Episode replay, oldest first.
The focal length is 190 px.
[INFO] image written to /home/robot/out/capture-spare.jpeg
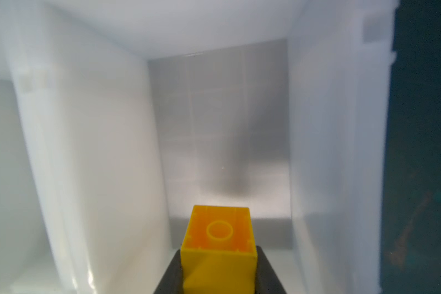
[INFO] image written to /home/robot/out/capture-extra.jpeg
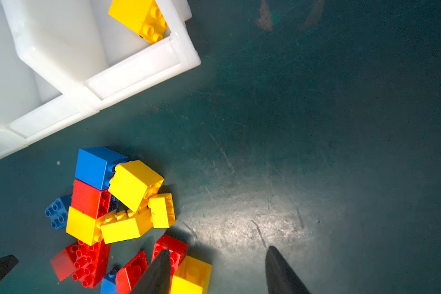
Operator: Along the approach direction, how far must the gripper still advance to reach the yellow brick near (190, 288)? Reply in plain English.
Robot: Only counting the approach direction, the yellow brick near (190, 288) is forward of the fingertip plane by 4.6 cm.
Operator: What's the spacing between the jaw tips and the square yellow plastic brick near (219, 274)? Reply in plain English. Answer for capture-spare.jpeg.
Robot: Straight-line range from the fingertips to the square yellow plastic brick near (219, 274): 1.8 cm.
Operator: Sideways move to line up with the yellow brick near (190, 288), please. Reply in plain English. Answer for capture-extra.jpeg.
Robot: Measured left/right from the fingertips, the yellow brick near (190, 288) sits 2.1 cm to the left.
